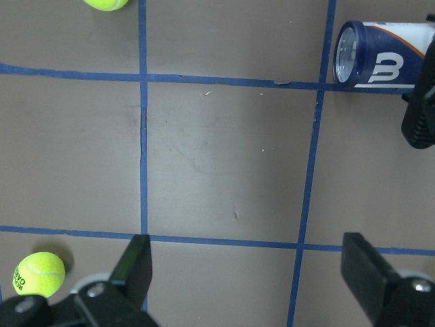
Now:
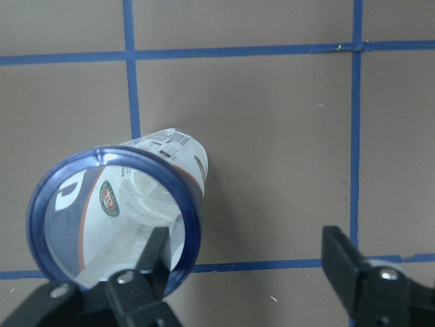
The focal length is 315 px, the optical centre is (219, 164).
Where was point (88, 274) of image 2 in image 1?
out of view
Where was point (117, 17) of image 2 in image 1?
out of view
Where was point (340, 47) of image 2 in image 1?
out of view
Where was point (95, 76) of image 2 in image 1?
out of view
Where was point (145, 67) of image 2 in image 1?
out of view
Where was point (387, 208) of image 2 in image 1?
out of view
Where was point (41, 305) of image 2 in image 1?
on the gripper
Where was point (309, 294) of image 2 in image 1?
out of view
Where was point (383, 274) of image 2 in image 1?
on the gripper
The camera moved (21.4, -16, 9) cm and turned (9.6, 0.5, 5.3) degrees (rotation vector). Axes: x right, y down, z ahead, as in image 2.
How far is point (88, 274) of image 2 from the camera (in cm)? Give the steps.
Same point in image 1: out of view, so can't triangulate
Depth by eye ≈ 15.7 cm
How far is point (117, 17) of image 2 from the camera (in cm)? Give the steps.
Same point in image 1: out of view, so can't triangulate
Depth by eye ≈ 34.3 cm
